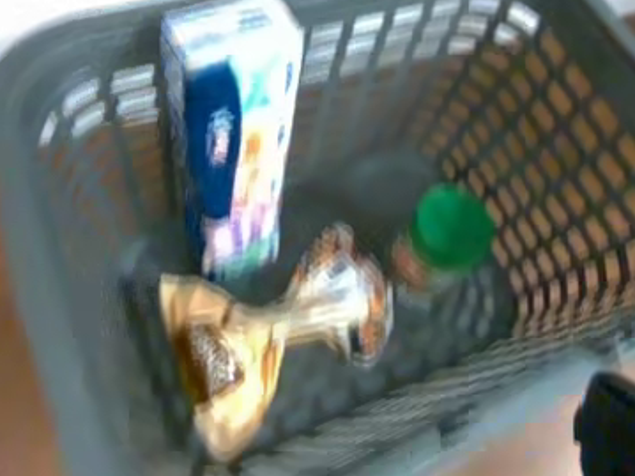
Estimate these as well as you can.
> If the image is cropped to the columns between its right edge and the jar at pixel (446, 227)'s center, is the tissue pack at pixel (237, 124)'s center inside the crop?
No.
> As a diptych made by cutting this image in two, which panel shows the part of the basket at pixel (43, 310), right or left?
Left.
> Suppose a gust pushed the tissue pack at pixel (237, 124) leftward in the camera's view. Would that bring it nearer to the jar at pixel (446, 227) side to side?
No.
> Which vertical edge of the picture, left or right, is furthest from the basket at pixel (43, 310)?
Right.
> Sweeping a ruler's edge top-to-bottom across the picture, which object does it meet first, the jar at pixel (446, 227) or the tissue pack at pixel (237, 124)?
The tissue pack.
